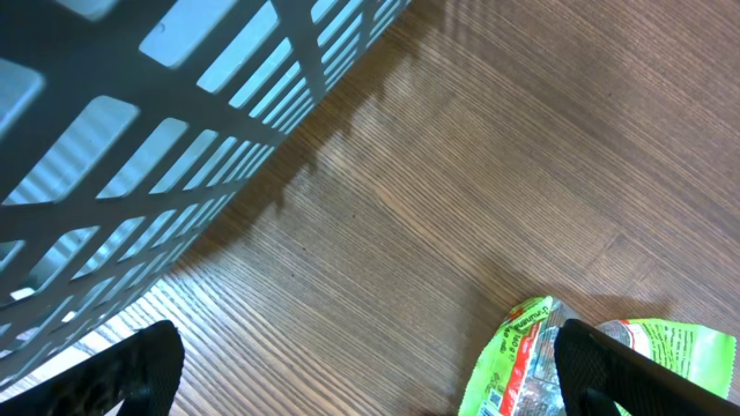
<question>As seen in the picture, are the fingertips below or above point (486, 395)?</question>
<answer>Above.</answer>
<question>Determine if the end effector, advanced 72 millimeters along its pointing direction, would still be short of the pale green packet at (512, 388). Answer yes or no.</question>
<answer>Yes.</answer>
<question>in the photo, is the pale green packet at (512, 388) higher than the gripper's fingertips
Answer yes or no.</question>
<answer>No.</answer>
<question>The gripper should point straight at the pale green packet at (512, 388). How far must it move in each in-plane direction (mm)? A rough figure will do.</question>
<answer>98 millimeters to the right; 152 millimeters down.</answer>
